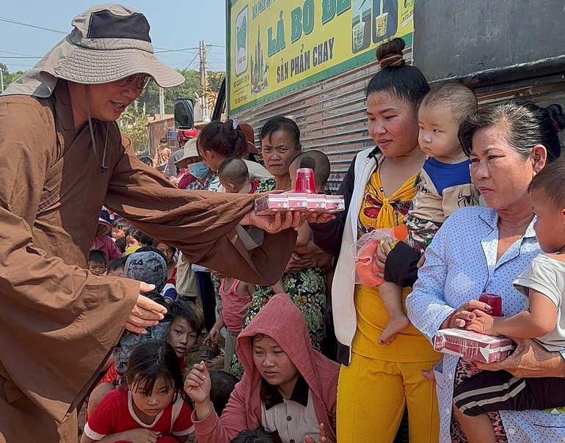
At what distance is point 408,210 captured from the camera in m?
2.37

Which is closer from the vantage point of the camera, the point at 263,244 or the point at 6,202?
the point at 6,202

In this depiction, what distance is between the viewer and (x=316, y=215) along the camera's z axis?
2.31 meters

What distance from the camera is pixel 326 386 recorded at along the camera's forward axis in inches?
122

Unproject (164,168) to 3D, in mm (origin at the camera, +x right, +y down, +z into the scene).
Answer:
(-2395, -1082, 11984)

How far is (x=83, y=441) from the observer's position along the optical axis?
335 cm

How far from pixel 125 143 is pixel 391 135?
109cm

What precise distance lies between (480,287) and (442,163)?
0.59 m

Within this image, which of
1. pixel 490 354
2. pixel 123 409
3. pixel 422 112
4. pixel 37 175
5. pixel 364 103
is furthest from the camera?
pixel 364 103

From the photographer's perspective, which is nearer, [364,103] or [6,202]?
[6,202]

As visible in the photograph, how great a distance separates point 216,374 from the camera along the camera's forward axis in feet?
12.7

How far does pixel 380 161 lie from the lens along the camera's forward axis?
101 inches

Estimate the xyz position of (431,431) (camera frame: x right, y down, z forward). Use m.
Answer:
(0.57, 0.80, 2.25)

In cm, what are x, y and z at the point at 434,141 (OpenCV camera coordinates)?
(56, -30, 218)

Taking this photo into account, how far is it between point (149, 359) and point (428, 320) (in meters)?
1.98

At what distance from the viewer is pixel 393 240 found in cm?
227

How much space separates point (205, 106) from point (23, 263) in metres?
20.9

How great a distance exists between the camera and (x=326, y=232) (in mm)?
2486

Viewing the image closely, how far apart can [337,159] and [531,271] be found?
3.05 m

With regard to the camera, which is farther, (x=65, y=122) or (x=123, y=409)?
(x=123, y=409)

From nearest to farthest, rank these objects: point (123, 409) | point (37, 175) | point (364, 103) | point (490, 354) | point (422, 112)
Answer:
1. point (490, 354)
2. point (37, 175)
3. point (422, 112)
4. point (123, 409)
5. point (364, 103)

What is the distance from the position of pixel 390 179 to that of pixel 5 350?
1.59 m

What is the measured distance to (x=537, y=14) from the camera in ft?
6.56
